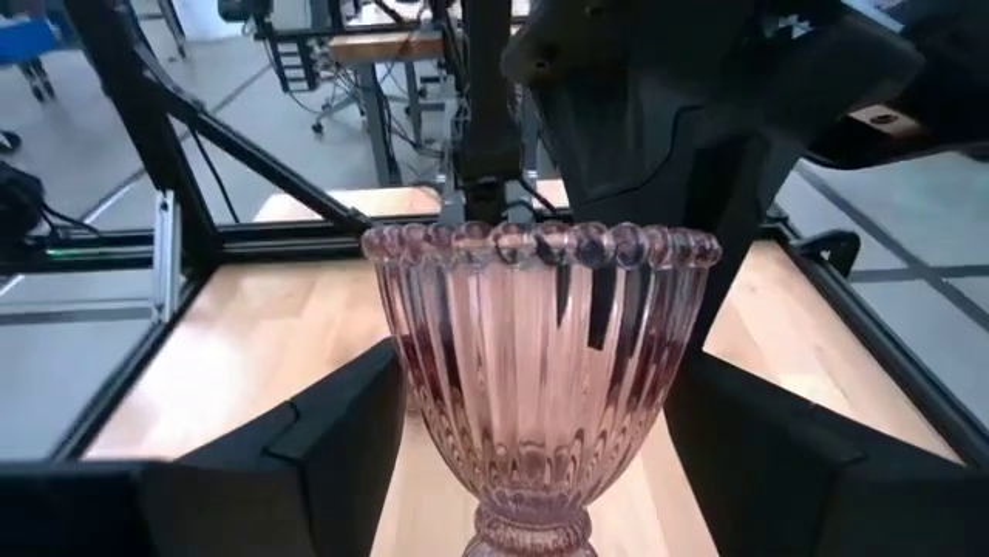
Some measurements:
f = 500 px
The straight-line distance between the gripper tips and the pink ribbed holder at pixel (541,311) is 1.5 in.
